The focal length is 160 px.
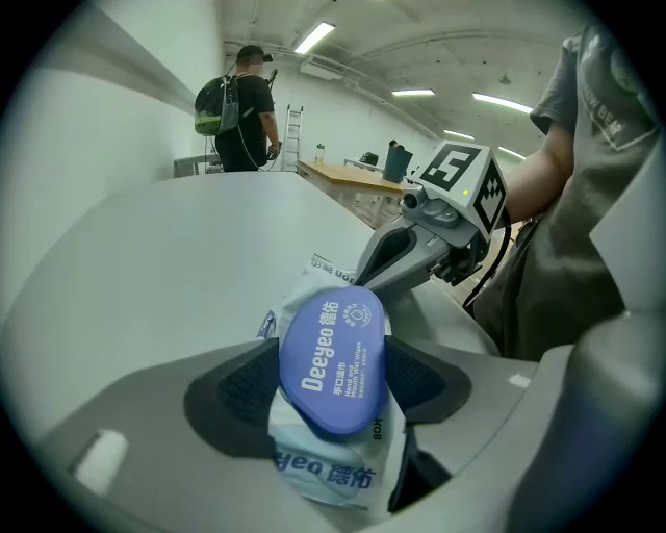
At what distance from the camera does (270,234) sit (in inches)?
10.11

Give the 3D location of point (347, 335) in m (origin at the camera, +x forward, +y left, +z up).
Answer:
(0.101, -0.011, -0.051)

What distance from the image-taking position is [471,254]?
127 mm

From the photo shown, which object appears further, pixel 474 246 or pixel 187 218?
pixel 187 218

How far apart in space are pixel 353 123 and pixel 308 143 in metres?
1.35

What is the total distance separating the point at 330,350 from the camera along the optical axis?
91 mm

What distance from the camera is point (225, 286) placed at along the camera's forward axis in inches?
6.29

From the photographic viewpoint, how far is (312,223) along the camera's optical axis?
315mm

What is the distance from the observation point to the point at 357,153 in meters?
3.84

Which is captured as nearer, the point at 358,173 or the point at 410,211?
the point at 410,211

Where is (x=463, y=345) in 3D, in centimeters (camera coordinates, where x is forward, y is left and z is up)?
(15.1, -16.9, -10.7)

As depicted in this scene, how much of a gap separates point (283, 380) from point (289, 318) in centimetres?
5.0

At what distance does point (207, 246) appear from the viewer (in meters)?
0.20

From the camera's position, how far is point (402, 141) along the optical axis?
3998mm

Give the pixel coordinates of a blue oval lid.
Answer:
[334,358]

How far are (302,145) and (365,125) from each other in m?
1.88

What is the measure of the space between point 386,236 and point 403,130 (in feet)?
19.22

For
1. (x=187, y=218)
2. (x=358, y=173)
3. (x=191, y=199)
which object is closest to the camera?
(x=187, y=218)
